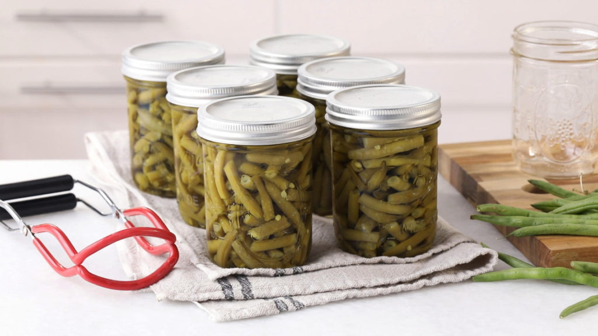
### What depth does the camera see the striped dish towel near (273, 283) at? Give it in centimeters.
82.7 cm

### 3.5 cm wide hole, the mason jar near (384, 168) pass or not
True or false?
False

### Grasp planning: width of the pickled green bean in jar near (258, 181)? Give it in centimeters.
8.1 cm

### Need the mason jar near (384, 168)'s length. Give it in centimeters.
13.5 cm

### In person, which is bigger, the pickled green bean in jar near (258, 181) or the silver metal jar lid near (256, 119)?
The pickled green bean in jar

